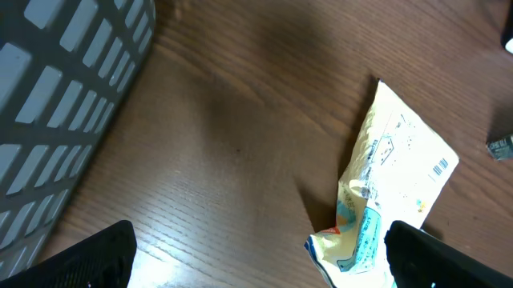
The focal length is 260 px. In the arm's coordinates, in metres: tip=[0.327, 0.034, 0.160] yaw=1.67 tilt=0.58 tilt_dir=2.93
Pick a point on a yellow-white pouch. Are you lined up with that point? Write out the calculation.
Yellow-white pouch: pixel (403, 163)
Spot straight below the gripper: (224, 192)
Gap right in the image: about 0.167 m
Gap up in the image: about 0.031 m
Image right, in the arm's axes = (cos(yaw), sin(yaw)) = (cos(1.67), sin(1.67)) = (-0.099, 0.995)
Image up, in the arm's axes = (-sin(yaw), cos(yaw)) = (-0.995, -0.099)
Move = gap right * image right + gap up * image up = 0.167 * (-0.099, 0.995) + 0.031 * (-0.995, -0.099) = (-0.047, 0.163) m
Goal = tip + move = (0.327, 0.034) + (-0.047, 0.163) = (0.280, 0.197) m
Distance to move = sqrt((-0.047)^2 + 0.163^2) = 0.170 m
Lined up (within 0.02 m)? 0.170 >= 0.02, so no
